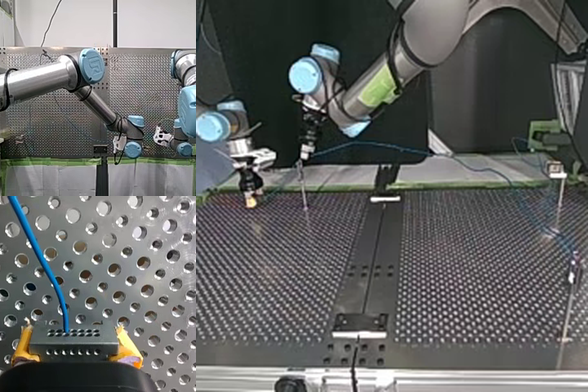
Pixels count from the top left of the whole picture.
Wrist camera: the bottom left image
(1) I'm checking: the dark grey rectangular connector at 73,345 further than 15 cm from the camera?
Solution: No
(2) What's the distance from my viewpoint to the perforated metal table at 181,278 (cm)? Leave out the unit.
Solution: 18.1
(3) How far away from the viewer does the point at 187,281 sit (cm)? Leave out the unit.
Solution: 18.2
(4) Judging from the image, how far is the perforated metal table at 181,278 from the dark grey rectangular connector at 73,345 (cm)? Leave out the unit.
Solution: 10.4
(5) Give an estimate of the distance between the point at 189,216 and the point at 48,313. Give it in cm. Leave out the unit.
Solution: 11.4
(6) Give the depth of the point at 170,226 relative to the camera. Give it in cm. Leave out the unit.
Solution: 17.3
